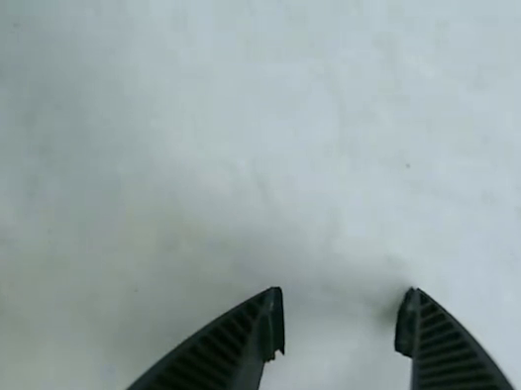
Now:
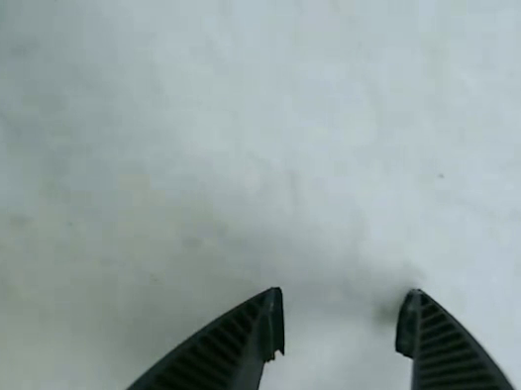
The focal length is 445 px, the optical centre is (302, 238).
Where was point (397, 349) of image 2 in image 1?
[396, 349]
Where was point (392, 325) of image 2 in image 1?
[391, 324]
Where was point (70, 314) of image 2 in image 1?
[72, 335]
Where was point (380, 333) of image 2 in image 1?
[380, 333]
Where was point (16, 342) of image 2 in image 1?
[21, 367]
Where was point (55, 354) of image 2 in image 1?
[61, 377]
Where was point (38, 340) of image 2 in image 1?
[42, 363]
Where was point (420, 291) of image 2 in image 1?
[419, 290]
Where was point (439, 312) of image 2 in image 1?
on the gripper
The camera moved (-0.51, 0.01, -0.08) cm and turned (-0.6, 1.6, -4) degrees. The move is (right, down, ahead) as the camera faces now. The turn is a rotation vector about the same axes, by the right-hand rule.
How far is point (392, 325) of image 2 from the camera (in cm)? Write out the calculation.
Same point in image 1: (391, 324)
Lens distortion: small
With the camera's turn undone = (391, 324) rotated by (0.6, -1.6, 4) degrees = (372, 324)
Shift in x = 372 - 392 = -20 px
Pixels from centre = 372 - 302 = 70 px
Depth = (focal length · move right - pixels from centre · move ahead) / shift = (445 · (-0.51) - 70 · (-0.08)) / (-20) = (-226.95 - (-5.6)) / (-20) = -221.35 / (-20) = 11.1 cm
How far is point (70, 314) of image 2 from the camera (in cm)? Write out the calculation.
Same point in image 1: (72, 335)
Lens distortion: small
With the camera's turn undone = (72, 335) rotated by (0.6, -1.6, 4) degrees = (50, 315)
Shift in x = 50 - 70 = -20 px
Pixels from centre = 50 - 302 = -252 px
Depth = (focal length · move right - pixels from centre · move ahead) / shift = (445 · (-0.51) - (-252) · (-0.08)) / (-20) = (-226.95 - 20.16) / (-20) = -247.11 / (-20) = 12.4 cm
